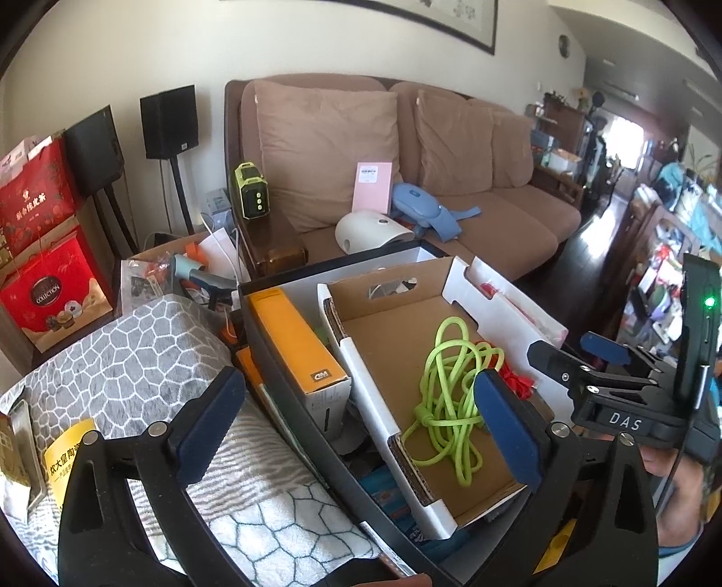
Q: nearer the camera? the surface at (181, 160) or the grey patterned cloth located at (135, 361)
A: The grey patterned cloth located at (135, 361).
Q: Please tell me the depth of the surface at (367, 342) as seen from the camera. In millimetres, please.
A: 300 millimetres.
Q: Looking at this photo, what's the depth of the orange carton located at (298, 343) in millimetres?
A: 232 millimetres.
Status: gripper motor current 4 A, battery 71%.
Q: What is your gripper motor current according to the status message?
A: 4 A
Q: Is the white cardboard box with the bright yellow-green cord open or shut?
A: The white cardboard box is open.
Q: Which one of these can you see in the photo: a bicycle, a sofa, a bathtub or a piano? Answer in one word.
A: Sofa
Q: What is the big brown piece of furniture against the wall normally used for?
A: Sitting on
